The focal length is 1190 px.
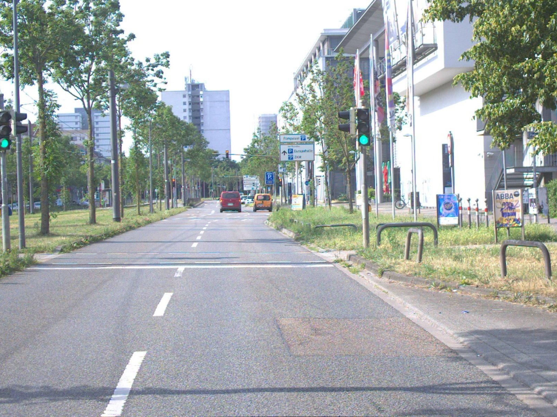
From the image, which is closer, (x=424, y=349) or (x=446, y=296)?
(x=424, y=349)

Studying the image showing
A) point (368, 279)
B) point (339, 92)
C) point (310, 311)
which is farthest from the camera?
point (339, 92)

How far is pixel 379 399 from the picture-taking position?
28.2 feet

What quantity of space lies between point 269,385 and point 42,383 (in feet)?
5.76

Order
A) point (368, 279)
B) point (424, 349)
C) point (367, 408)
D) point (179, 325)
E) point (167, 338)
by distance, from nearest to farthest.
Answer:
point (367, 408) → point (424, 349) → point (167, 338) → point (179, 325) → point (368, 279)

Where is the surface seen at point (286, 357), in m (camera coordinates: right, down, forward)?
(0.07, 1.32, 10.65)

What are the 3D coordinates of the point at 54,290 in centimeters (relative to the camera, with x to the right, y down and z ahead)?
(-329, 120, 1755)

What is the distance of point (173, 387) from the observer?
9122mm

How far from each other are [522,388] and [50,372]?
3828 millimetres

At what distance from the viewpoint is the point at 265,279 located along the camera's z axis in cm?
1915

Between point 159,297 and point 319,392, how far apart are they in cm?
763

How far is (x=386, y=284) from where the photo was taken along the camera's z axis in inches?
710

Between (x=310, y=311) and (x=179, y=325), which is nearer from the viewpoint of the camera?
(x=179, y=325)

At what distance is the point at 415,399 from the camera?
8.63 meters

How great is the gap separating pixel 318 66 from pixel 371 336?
49.7 meters

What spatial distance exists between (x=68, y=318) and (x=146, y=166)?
199ft

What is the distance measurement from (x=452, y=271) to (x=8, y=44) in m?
21.4

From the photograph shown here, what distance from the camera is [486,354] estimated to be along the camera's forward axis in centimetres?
1074

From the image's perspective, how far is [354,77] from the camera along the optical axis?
60.3 m

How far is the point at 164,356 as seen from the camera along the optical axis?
1080cm

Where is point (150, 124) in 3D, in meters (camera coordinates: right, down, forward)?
(-7.92, -5.18, 73.99)

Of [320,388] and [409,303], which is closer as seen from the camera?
[320,388]

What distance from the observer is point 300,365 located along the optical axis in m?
10.3
